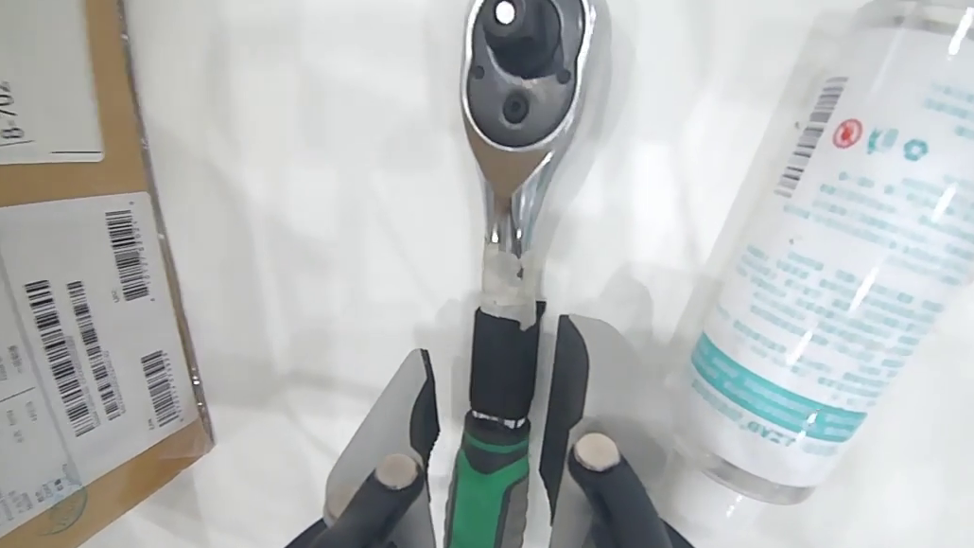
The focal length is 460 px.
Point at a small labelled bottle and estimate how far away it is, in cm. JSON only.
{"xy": [939, 105], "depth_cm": 6.6}
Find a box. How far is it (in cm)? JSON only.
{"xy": [56, 373], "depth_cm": 15.7}
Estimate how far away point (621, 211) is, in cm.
12.5
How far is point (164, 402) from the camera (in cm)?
19.5
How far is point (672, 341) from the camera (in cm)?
13.4
